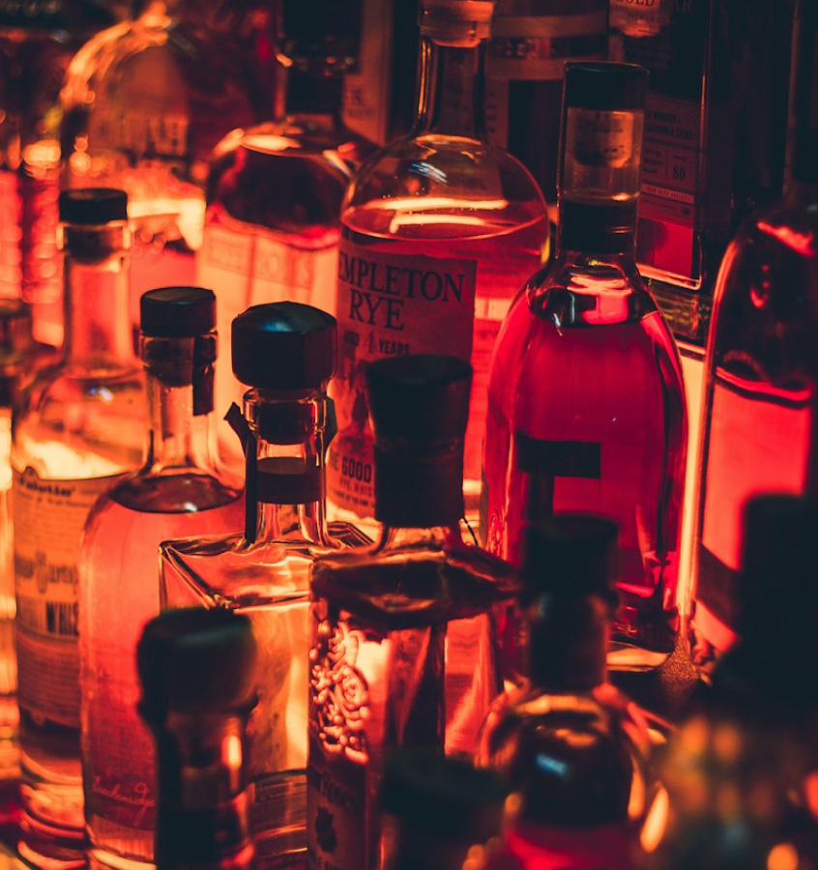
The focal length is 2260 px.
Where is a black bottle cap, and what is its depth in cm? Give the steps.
Position in the image: (443, 795)
Endpoints: (384, 776), (501, 812)
Size in pixels = √((501 − 384)² + (812 − 776)²) = 122 px
Actual size ≈ 3.8 cm
Depth = focal length × actual size ÷ size in pixels = 2260 × 3.8 ÷ 122 = 70.4 cm
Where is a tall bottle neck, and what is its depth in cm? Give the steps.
Position in the image: (287, 465)
Endpoints: (285, 540), (287, 395)
Size in pixels = √((287 − 285)² + (540 − 395)²) = 145 px
Actual size ≈ 5.9 cm
Depth = focal length × actual size ÷ size in pixels = 2260 × 5.9 ÷ 145 = 92.0 cm
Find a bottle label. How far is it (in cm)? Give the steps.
Position in the image: (389, 329)
Endpoints: (331, 499), (422, 244)
Size in pixels = √((422 − 331)² + (499 − 244)²) = 271 px
Actual size ≈ 12.0 cm
Depth = focal length × actual size ÷ size in pixels = 2260 × 12.0 ÷ 271 = 100.1 cm
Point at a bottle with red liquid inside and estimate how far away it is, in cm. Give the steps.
Position in the image: (592, 377)
Endpoints: (582, 63), (611, 662)
Size in pixels = √((611 − 582)² + (662 − 63)²) = 600 px
Actual size ≈ 24.9 cm
Depth = focal length × actual size ÷ size in pixels = 2260 × 24.9 ÷ 600 = 93.8 cm
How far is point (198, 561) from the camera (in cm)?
94.3
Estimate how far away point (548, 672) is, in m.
0.776
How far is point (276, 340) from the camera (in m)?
0.875
